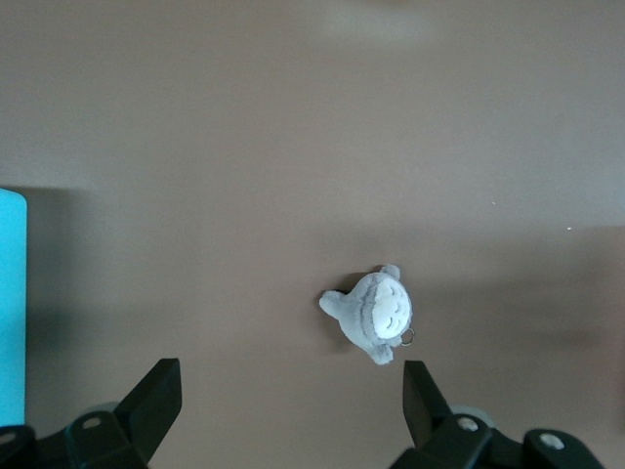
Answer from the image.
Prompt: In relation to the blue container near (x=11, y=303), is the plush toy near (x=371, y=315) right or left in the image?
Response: right

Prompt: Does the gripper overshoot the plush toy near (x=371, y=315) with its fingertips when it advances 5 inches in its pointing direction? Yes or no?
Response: No.

